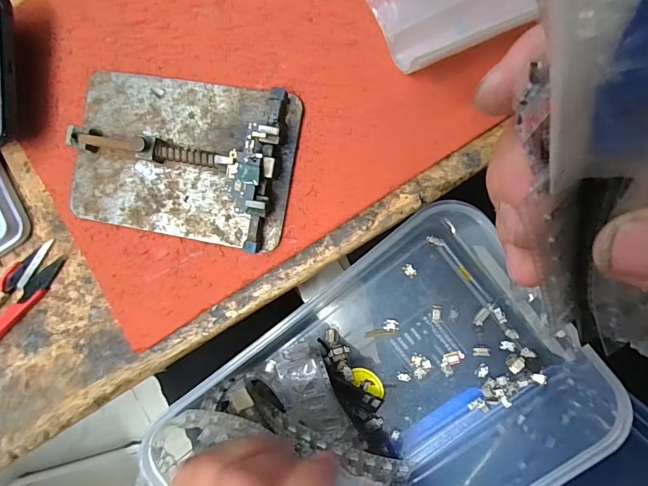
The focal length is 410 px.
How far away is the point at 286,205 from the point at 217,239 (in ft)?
0.130

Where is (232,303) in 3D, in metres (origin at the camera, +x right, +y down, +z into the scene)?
(-0.049, 0.032, 0.214)

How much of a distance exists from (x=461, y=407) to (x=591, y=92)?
270 millimetres

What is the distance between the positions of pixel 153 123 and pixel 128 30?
2.12 inches

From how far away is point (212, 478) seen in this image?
18.6cm

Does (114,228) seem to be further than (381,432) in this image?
No

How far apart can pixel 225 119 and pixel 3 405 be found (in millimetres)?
207

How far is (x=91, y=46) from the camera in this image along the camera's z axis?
0.220 meters

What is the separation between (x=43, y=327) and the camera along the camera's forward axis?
0.748 feet

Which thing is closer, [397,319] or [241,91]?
[241,91]

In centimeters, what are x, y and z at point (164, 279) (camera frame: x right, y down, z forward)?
(-8.4, 1.9, 21.2)

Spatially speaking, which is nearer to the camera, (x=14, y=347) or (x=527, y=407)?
(x=14, y=347)

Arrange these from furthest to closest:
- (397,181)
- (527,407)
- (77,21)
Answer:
(527,407) > (77,21) > (397,181)

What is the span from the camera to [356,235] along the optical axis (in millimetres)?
207

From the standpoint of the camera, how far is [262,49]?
21.0 cm

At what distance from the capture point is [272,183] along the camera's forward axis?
0.664 feet

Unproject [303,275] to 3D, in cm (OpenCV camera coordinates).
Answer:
(-1.1, 1.7, 21.2)

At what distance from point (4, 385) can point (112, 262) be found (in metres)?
0.101

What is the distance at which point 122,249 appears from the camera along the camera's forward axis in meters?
0.216

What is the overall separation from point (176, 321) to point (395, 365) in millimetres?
168

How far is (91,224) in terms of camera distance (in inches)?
8.58

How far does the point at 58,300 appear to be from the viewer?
22.6 cm

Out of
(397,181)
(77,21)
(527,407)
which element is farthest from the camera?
(527,407)
